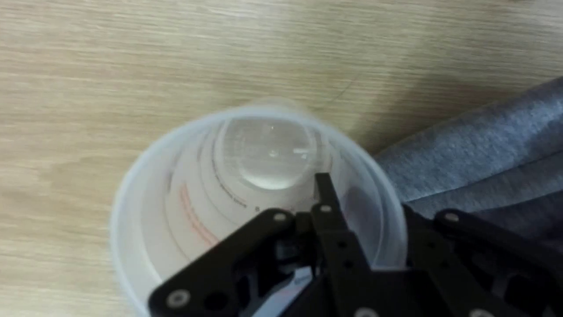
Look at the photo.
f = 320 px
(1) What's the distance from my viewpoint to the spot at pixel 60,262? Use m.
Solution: 0.237 m.
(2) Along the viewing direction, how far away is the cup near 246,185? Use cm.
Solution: 20.5 cm.
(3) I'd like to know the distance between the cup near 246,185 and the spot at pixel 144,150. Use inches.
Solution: 2.7 in.
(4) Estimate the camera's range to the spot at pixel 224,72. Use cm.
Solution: 19.0 cm.
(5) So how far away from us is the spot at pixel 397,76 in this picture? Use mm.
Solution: 190 mm.
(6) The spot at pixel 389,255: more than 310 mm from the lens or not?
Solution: No.
